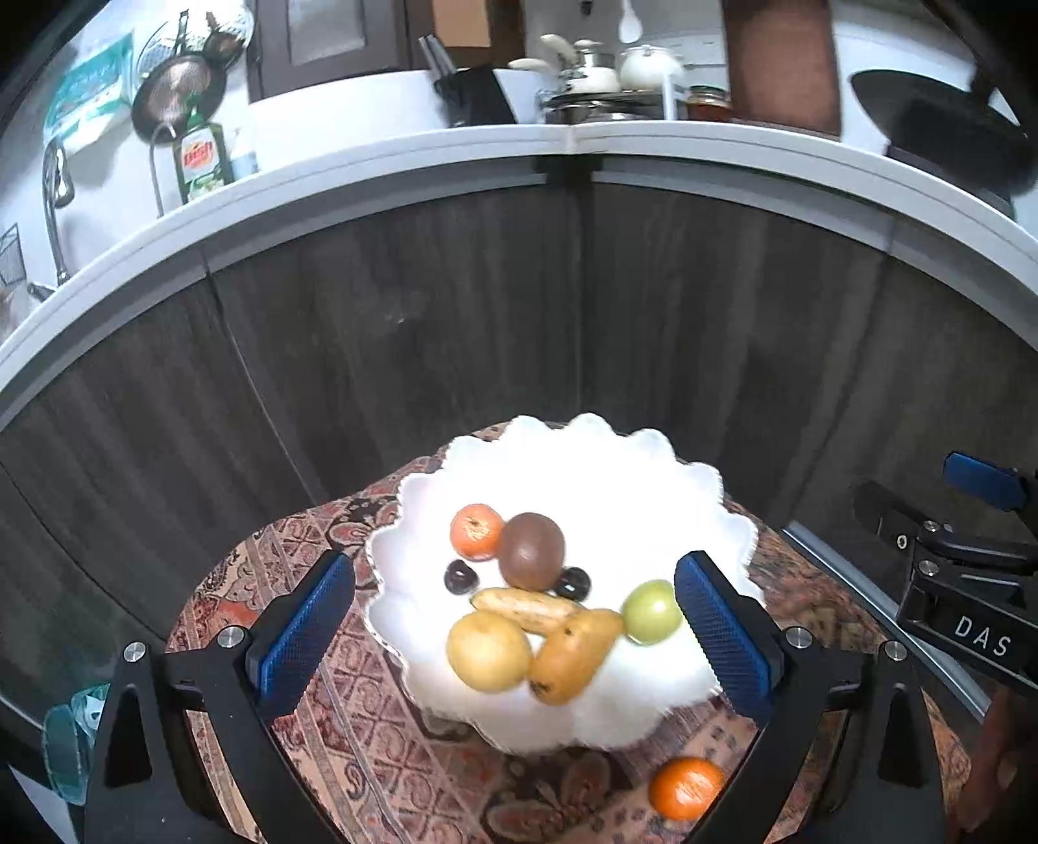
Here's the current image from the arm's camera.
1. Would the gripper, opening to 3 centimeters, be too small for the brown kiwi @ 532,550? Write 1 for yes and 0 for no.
1
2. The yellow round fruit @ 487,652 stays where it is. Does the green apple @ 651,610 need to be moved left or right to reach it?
left
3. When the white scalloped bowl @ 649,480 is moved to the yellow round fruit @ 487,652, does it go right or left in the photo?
left
